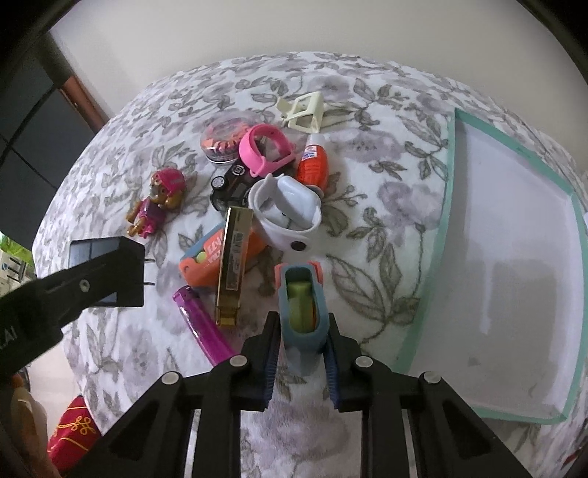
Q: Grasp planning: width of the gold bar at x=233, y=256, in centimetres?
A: approx. 1.6 centimetres
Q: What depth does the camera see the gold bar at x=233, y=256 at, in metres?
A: approx. 0.136 metres
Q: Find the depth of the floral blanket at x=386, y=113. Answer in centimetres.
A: approx. 21.7 centimetres
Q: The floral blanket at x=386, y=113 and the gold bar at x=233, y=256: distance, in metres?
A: approx. 0.241 metres
